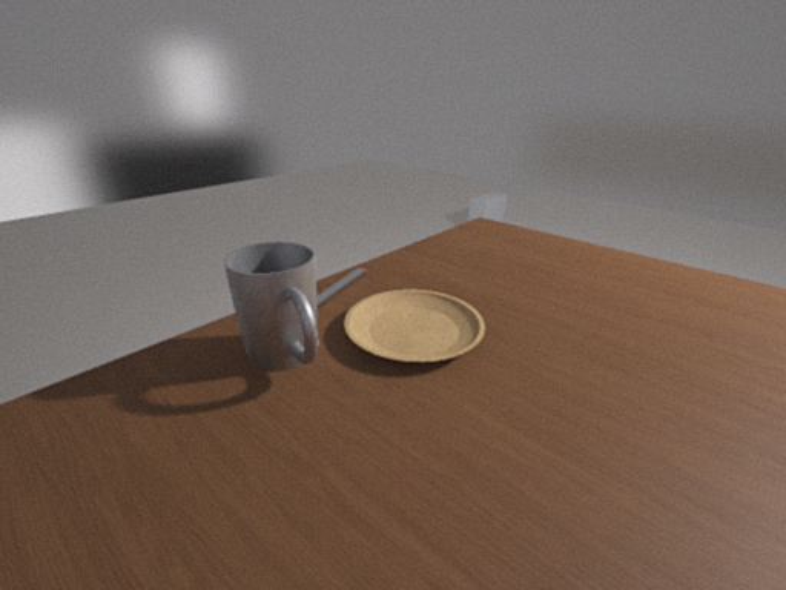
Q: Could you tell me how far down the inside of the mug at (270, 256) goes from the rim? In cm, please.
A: 8.7 cm
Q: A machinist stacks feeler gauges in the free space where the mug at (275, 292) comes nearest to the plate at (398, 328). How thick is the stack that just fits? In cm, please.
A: 2.7 cm
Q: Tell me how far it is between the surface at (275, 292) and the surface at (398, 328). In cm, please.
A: 13.6 cm
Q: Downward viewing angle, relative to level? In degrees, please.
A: 27°
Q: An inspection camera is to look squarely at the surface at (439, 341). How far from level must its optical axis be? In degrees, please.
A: 89°
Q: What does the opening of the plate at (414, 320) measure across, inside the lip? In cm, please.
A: 12.4 cm
